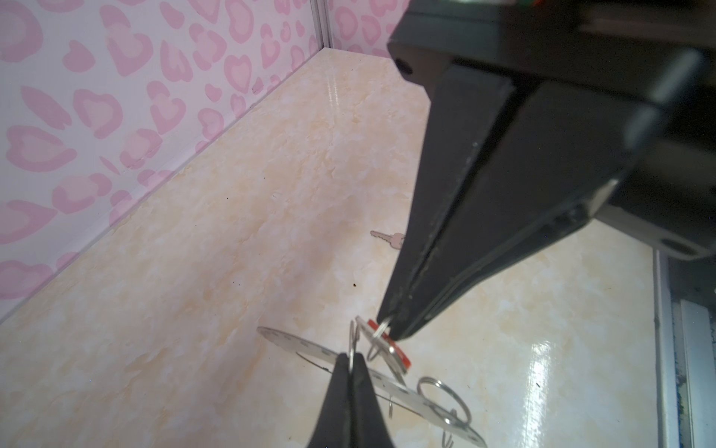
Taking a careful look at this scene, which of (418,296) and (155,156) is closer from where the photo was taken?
(418,296)

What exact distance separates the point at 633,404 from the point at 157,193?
67.9 centimetres

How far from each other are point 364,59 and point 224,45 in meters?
0.323

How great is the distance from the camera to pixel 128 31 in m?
0.385

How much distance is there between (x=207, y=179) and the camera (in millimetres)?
460

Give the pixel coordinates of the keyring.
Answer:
[310,355]

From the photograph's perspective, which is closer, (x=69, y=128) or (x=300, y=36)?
(x=69, y=128)

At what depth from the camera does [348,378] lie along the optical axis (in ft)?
0.258

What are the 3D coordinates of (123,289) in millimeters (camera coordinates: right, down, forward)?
(-318, 87, 356)

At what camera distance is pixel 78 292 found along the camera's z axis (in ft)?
1.185

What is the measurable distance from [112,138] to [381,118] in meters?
0.466

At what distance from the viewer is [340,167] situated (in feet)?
1.437

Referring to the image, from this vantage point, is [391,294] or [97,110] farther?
[97,110]

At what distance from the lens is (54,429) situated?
27.1 centimetres

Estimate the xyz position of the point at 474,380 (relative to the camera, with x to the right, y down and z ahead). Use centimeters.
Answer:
(12.8, 14.8, 25.3)

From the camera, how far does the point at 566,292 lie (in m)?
0.288

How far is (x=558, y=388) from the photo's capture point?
243 mm

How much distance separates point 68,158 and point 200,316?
0.311m
